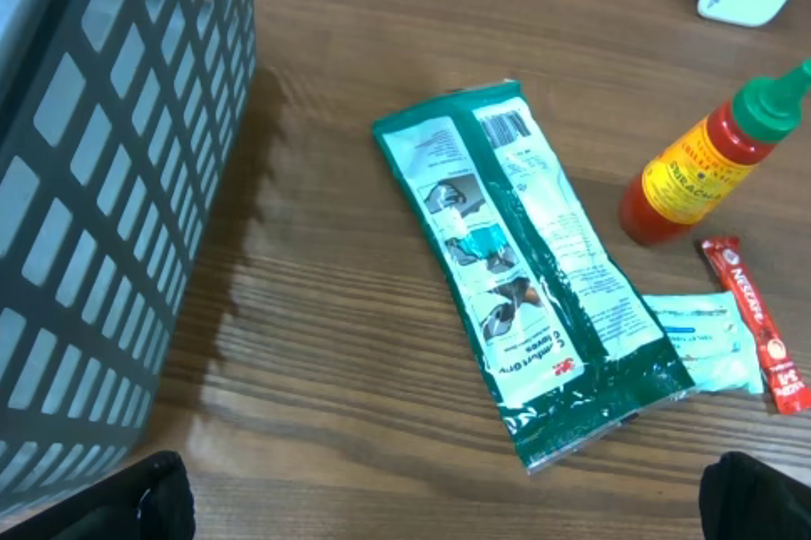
| L/R of the grey grid-patterned basket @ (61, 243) w.r.t. gripper | left |
| the grey grid-patterned basket along-axis offset from the jaw tips | 10.5 cm |
